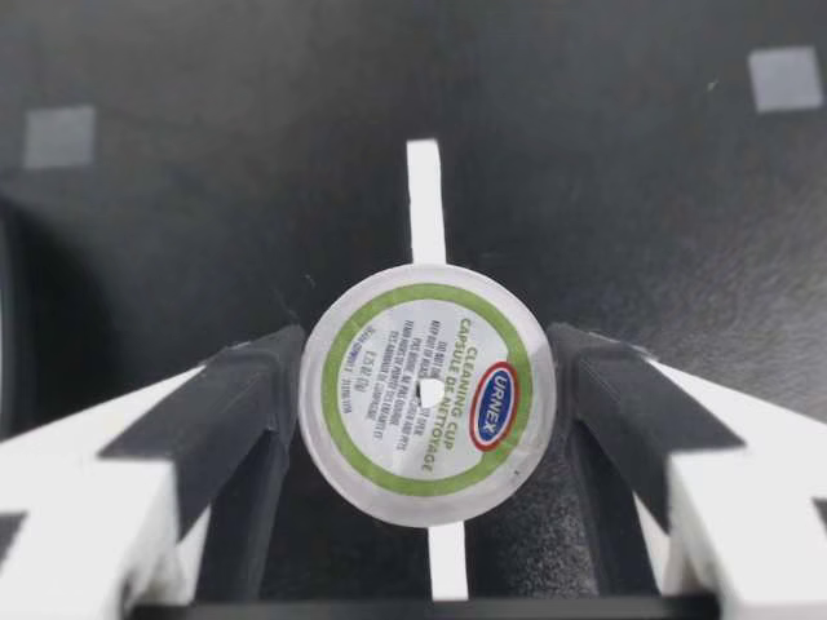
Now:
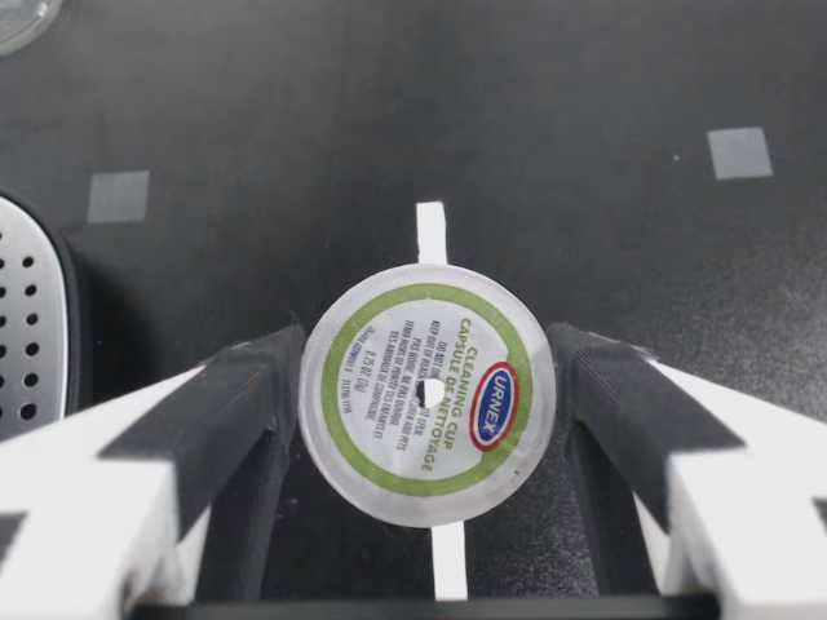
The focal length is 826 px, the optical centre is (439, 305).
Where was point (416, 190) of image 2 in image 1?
[406, 124]
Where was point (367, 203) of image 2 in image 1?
[349, 143]
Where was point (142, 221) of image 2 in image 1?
[89, 167]
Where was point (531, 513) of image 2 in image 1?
[541, 504]
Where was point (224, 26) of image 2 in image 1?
out of view
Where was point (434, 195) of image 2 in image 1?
[428, 132]
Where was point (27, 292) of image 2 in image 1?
out of view
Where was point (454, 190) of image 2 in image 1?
[451, 126]
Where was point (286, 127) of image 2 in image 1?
[252, 52]
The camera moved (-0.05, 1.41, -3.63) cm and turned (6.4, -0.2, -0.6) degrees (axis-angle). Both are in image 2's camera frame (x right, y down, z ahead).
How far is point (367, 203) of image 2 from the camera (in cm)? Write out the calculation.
Match in image 1: (349, 143)
Lens distortion: small
Without the rotation = (349, 143) rotated by (-6.4, 0.2, 0.6) degrees = (354, 236)
Disparity in y = 236 - 203 = 33 px
Pixels from centre = 236 - 305 = -69 px
Depth = (focal length · move down - pixels from centre · move ahead) / disparity = (826 · 1.41 - (-69) · (-3.63)) / 33 = (1164.66 - 250.47) / 33 = 914.19 / 33 = 27.7 cm
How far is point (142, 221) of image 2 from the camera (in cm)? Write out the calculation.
Match in image 1: (89, 167)
Lens distortion: small
Without the rotation = (89, 167) rotated by (-6.4, 0.2, 0.6) degrees = (98, 257)
Disparity in x = 98 - 142 = -44 px
Pixels from centre = 98 - 439 = -341 px
Depth = (focal length · move right - pixels from centre · move ahead) / disparity = (826 · (-0.05) - (-341) · (-3.63)) / (-44) = (-41.3 - 1237.83) / (-44) = -1279.13 / (-44) = 29.1 cm
